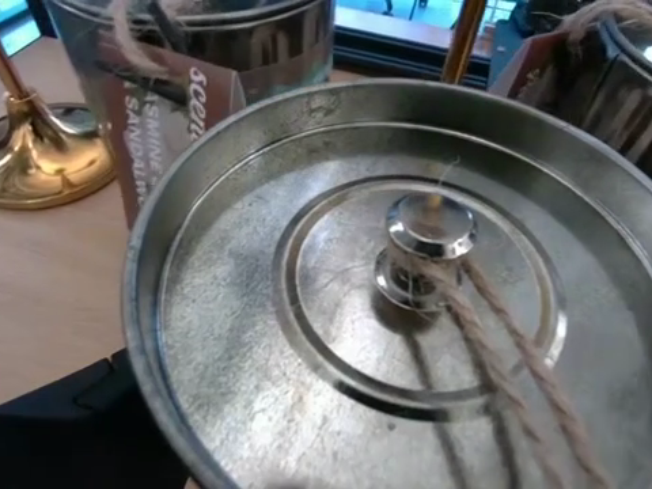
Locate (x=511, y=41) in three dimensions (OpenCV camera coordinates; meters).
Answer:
(0.236, -0.259, 0.553)

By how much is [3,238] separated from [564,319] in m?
0.187

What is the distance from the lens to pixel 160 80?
0.093 metres

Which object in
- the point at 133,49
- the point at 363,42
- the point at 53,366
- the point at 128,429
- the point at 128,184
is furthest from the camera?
the point at 363,42

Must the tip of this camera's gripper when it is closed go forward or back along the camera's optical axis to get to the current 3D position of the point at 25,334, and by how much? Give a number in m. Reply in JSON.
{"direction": "forward", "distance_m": 0.032}

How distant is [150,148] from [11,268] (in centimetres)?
9.3

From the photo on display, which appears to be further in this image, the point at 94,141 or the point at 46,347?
the point at 94,141

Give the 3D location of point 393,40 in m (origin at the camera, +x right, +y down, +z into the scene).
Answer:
(0.088, -0.267, 0.573)

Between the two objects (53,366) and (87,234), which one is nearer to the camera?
(53,366)

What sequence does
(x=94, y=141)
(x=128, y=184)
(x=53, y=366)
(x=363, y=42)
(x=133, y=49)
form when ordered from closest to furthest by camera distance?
1. (x=133, y=49)
2. (x=128, y=184)
3. (x=53, y=366)
4. (x=94, y=141)
5. (x=363, y=42)

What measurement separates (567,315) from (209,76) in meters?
0.083

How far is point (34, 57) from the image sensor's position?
247 millimetres

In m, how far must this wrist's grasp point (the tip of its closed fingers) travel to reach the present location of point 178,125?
0.066

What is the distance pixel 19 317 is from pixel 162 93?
10.0cm

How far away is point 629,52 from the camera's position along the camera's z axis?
0.334ft

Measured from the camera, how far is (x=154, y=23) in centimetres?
9.1

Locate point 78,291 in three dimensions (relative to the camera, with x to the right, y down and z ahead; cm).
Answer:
(-8.6, 1.6, 15.3)

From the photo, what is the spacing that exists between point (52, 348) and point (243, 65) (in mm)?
107

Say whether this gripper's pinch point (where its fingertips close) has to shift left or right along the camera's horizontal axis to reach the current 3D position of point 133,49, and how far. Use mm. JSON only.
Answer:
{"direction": "left", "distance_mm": 52}

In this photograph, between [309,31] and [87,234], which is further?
[87,234]

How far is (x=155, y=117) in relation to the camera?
3.89 inches

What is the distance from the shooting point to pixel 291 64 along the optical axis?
10.9 cm

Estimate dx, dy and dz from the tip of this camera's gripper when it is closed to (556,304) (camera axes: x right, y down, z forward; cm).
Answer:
(3.1, -0.9, -2.8)

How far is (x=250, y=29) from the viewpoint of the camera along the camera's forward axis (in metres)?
0.097

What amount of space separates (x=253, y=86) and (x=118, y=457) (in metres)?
0.081

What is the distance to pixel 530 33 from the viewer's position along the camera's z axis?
21.59 inches

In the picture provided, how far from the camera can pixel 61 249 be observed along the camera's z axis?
6.47 inches
